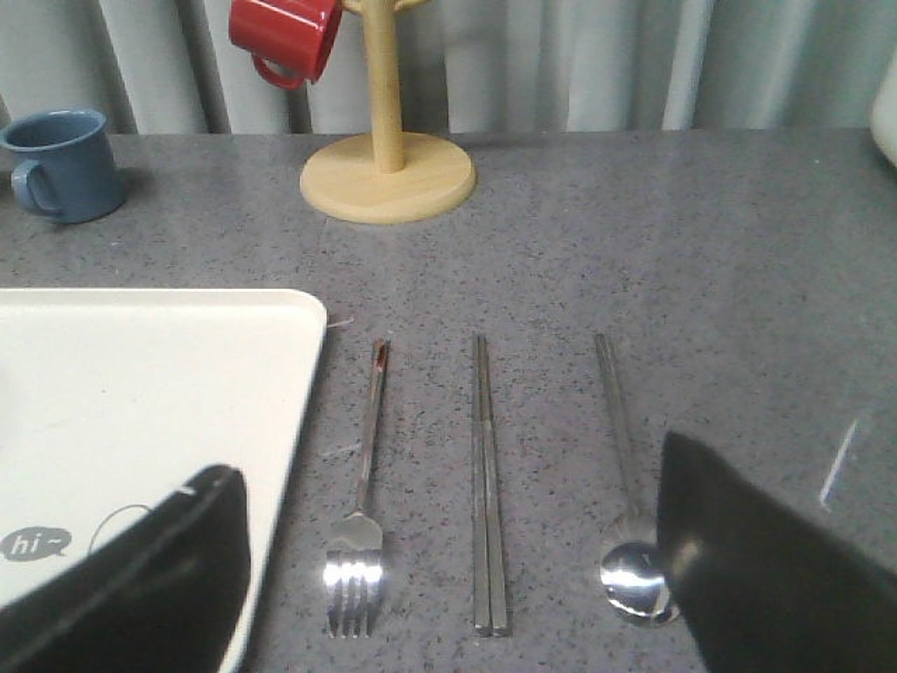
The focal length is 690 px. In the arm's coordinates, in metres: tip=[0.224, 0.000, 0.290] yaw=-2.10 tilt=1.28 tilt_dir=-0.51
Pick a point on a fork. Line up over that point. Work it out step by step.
Fork: pixel (353, 571)
Going straight down, the gripper lands: below the picture
Error right in the picture ≈ -0.057 m
Error up in the picture ≈ 0.101 m
Picture right, in the arm's axes = (cos(yaw), sin(yaw)) = (cos(-2.10), sin(-2.10)) = (-0.505, -0.863)
Picture up, in the arm's axes = (-sin(yaw), cos(yaw)) = (0.863, -0.505)
Move = error right × picture right + error up × picture up = -0.057 × (-0.505, -0.863) + 0.101 × (0.863, -0.505) = (0.116, -0.002) m
New position = tip + move = (0.224, 0.000) + (0.116, -0.002) = (0.340, -0.002) m
Distance to move = √(0.116² + (-0.002)²) = 0.116 m
Lined up before the move (within 0.02 m)? 0.116 ≥ 0.02, so no
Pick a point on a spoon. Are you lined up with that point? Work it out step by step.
Spoon: pixel (631, 574)
Going straight down, the gripper lands: below the picture
Error right in the picture ≈ 0.064 m
Error up in the picture ≈ 0.102 m
Picture right, in the arm's axes = (cos(yaw), sin(yaw)) = (cos(-2.10), sin(-2.10)) = (-0.505, -0.863)
Picture up, in the arm's axes = (-sin(yaw), cos(yaw)) = (0.863, -0.505)
Move = error right × picture right + error up × picture up = 0.064 × (-0.505, -0.863) + 0.102 × (0.863, -0.505) = (0.056, -0.107) m
New position = tip + move = (0.224, 0.000) + (0.056, -0.107) = (0.280, -0.107) m
Distance to move = √(0.056² + (-0.107)²) = 0.121 m
Lined up (within 0.02 m)? 0.121 ≥ 0.02, so no
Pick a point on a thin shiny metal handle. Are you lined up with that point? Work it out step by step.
Thin shiny metal handle: pixel (603, 342)
Going straight down, the gripper lands: below the picture
Error right in the picture ≈ 0.080 m
Error up in the picture ≈ 0.257 m
Picture right, in the arm's axes = (cos(yaw), sin(yaw)) = (cos(-2.10), sin(-2.10)) = (-0.505, -0.863)
Picture up, in the arm's axes = (-sin(yaw), cos(yaw)) = (0.863, -0.505)
Move = error right × picture right + error up × picture up = 0.080 × (-0.505, -0.863) + 0.257 × (0.863, -0.505) = (0.181, -0.199) m
New position = tip + move = (0.224, 0.000) + (0.181, -0.199) = (0.405, -0.199) m
Distance to move = √(0.181² + (-0.199)²) = 0.269 m
Lined up (within 0.02 m)? 0.269 ≥ 0.02, so no
